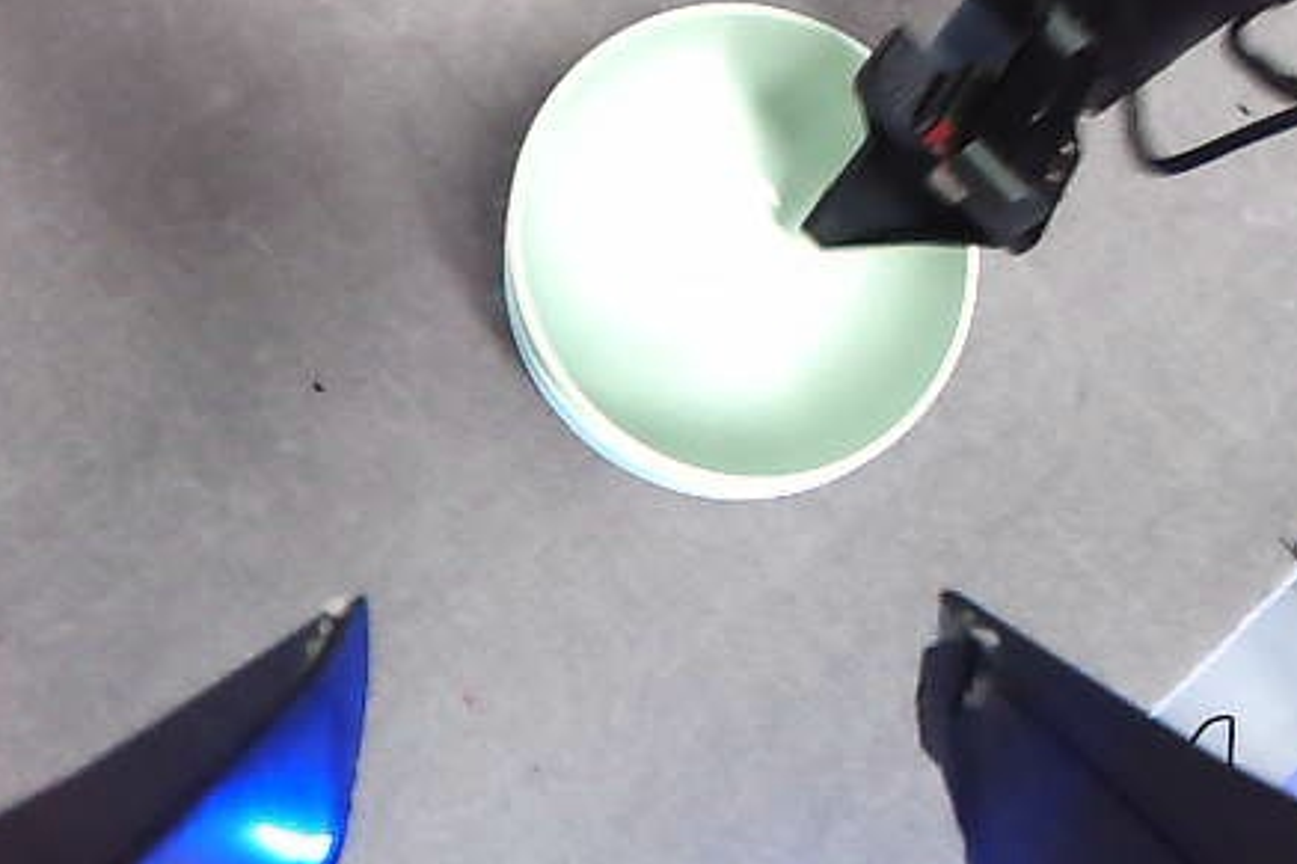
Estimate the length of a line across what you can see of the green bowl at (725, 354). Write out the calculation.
True span ≈ 14.4 cm
Edge pixels: (604, 41), (840, 474)
Apparent span = √((840 − 604)² + (474 − 41)²) = 493 px
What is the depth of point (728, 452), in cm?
40.8
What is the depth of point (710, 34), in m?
0.41
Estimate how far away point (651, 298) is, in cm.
43.7
